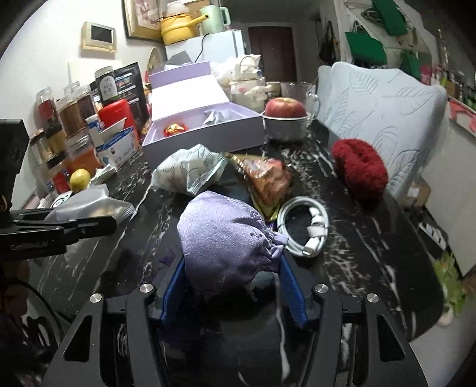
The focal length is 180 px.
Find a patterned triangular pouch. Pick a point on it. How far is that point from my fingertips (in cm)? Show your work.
Where the fingertips would meet: pixel (235, 253), depth ~ 12.9 cm
Patterned triangular pouch: pixel (265, 179), depth ~ 17.0 cm
Forward = object depth - fingertip depth = 17.0 - 12.9 = 4.1 cm
Right of the fingertips ~ 2.8 cm
Down from the fingertips ~ -5.9 cm
Total distance = sqrt(forward**2 + right**2 + down**2) = sqrt(4.1**2 + 2.8**2 + (-5.9)**2) = 7.7 cm
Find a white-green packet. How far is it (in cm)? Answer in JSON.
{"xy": [190, 170], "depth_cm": 19.2}
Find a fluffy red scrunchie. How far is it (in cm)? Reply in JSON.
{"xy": [358, 168], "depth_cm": 17.2}
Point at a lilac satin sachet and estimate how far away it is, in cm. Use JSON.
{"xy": [220, 238], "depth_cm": 9.3}
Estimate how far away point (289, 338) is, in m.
0.10
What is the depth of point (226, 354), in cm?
9.5
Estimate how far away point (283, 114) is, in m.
0.28
